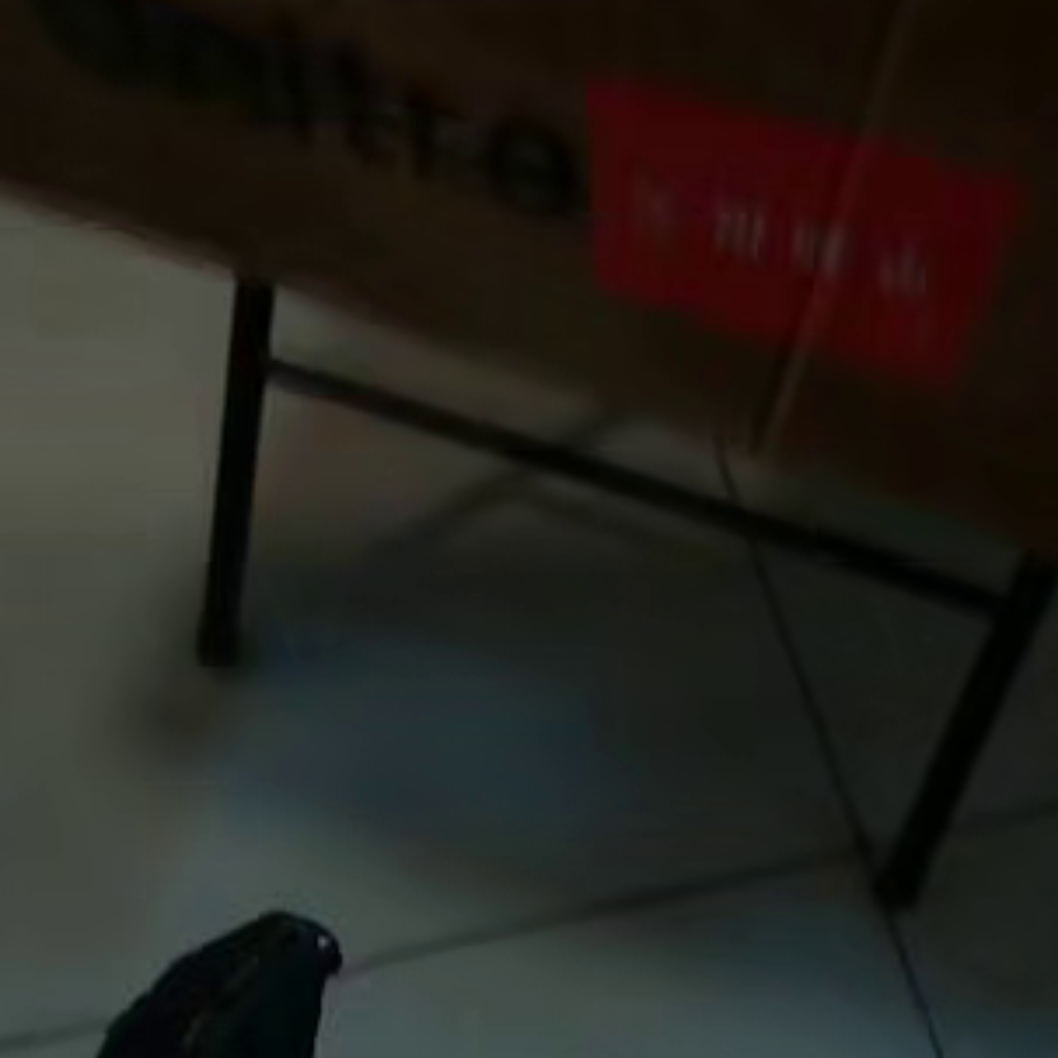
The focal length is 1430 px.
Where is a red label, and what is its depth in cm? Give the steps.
Position in the image: (797, 232)
Endpoints: (590, 181), (989, 284)
Apparent size = √((989 − 590)² + (284 − 181)²) = 412 px
Physical size ≈ 10.2 cm
Distance = focal length × physical size ÷ apparent size = 1430 × 10.2 ÷ 412 = 35.4 cm
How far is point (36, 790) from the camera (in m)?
0.792
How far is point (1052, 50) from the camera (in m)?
0.286
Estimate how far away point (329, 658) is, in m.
0.842
